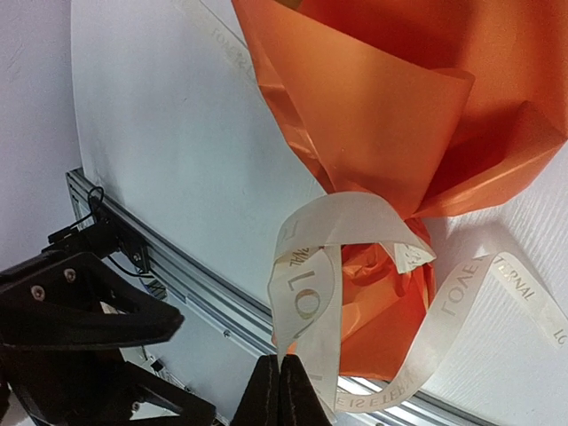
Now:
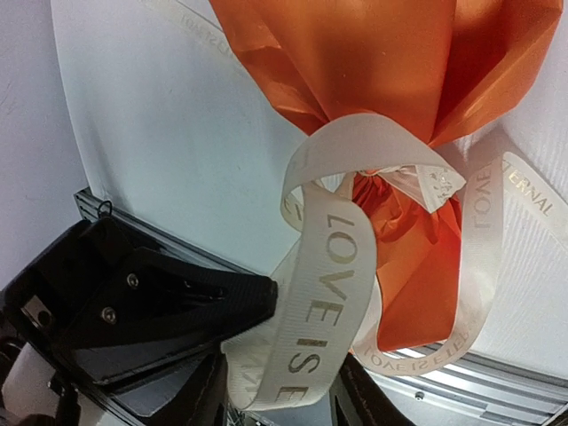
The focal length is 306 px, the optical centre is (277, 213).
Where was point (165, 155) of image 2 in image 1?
[168, 160]
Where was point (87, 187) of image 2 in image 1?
[80, 168]
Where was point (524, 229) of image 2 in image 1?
[504, 303]
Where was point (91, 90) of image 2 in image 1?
[101, 74]
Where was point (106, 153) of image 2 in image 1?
[105, 140]
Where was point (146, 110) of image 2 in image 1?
[156, 111]
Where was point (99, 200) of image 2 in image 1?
[91, 184]
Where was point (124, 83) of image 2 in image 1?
[137, 78]
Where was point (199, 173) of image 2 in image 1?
[200, 186]
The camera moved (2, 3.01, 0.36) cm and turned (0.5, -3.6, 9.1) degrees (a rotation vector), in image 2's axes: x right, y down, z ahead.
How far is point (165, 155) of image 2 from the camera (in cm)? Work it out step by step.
In image 1: (168, 160)
Lens distortion: too large to triangulate
Depth ~ 35.5 cm
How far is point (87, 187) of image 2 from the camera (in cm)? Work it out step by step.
In image 1: (80, 168)
Lens distortion: too large to triangulate
Depth ~ 58.0 cm
